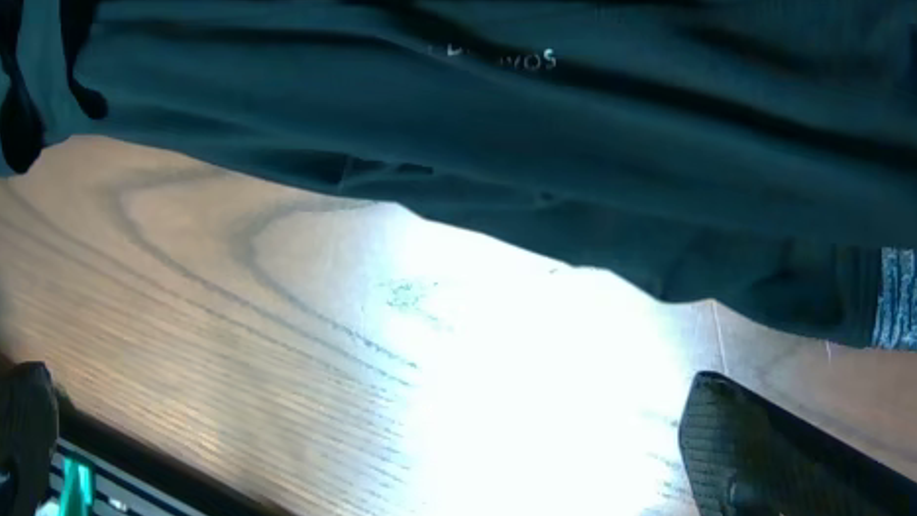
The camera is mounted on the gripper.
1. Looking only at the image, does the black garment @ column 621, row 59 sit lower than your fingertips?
no
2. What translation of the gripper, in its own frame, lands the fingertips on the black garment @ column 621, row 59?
9 cm right, 2 cm up, 15 cm forward
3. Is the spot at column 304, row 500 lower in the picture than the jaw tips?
yes
